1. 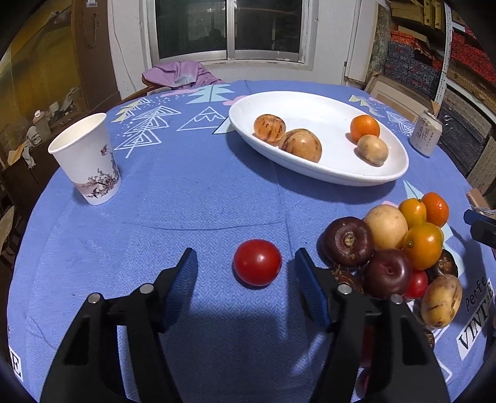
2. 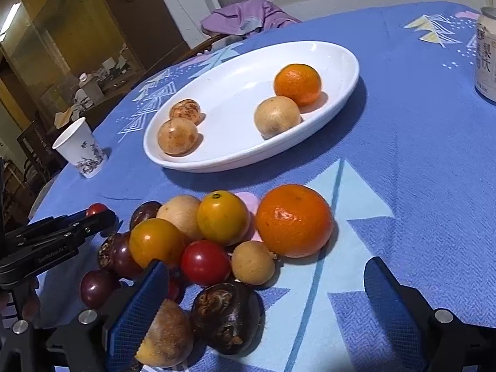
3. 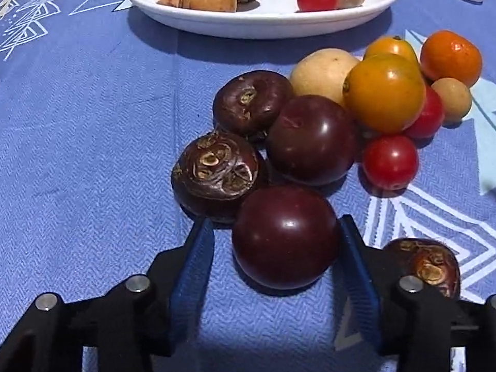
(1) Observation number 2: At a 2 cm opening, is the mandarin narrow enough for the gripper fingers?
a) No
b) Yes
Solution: a
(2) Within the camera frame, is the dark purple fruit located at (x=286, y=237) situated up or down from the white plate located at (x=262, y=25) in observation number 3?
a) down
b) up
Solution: a
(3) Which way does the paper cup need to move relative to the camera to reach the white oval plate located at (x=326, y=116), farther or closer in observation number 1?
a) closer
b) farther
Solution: b
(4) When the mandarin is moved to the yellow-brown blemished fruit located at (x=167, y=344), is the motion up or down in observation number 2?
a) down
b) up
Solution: a
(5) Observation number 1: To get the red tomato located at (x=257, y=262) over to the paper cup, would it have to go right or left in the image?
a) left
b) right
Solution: a
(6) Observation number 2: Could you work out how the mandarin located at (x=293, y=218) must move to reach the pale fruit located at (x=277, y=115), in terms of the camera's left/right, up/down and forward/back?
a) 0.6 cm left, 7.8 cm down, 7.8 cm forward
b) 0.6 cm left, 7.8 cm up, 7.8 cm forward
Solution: b
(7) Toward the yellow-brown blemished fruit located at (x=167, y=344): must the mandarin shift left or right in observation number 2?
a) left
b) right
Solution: a
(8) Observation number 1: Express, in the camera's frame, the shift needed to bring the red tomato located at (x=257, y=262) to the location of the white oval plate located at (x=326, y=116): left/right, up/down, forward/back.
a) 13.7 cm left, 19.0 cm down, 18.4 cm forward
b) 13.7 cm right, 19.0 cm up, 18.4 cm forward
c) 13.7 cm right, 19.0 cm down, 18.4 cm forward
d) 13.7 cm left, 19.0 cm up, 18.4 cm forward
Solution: b
